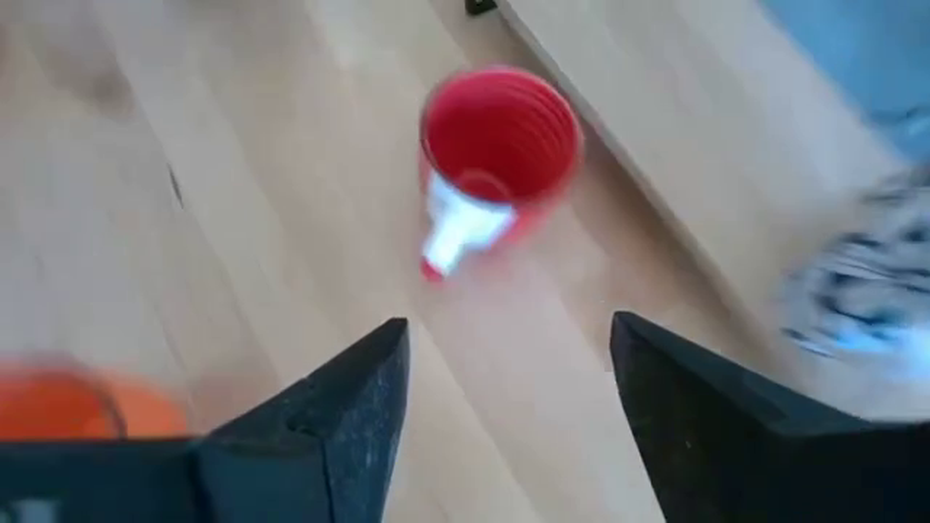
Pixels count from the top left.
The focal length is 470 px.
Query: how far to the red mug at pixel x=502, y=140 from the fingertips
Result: I'd put it at 212 millimetres.
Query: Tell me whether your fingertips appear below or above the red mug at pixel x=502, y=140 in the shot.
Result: The fingertips appear below the red mug at pixel x=502, y=140 in the shot.
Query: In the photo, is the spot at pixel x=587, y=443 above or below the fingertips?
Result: In the photo, the spot at pixel x=587, y=443 is below the fingertips.
